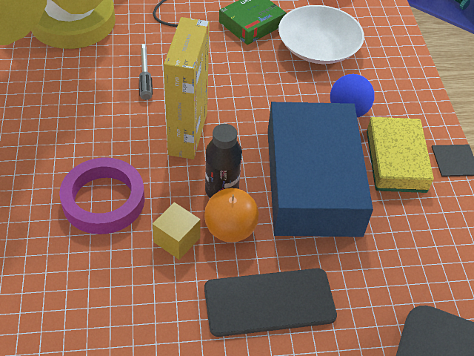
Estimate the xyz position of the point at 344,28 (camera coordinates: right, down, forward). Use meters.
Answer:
(0.177, -0.246, 1.101)

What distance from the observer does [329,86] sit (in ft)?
3.398

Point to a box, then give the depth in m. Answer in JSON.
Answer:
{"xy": [187, 87], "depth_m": 0.823}

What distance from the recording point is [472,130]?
186.5cm

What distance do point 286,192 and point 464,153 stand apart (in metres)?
0.302

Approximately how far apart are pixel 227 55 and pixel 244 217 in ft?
1.172

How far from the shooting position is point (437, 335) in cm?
77.1

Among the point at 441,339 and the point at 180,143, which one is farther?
the point at 180,143

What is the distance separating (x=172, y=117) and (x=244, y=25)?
0.280 m

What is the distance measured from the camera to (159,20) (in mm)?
1107

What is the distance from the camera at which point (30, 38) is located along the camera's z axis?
3.513ft

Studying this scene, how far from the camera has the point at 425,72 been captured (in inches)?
42.01

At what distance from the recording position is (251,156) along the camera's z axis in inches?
36.96

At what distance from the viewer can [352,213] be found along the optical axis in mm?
821

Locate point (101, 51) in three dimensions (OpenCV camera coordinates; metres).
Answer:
(-0.215, -0.200, 1.060)

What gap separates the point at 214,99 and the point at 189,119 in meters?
0.148

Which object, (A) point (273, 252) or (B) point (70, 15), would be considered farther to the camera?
(B) point (70, 15)

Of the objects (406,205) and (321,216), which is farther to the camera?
(406,205)
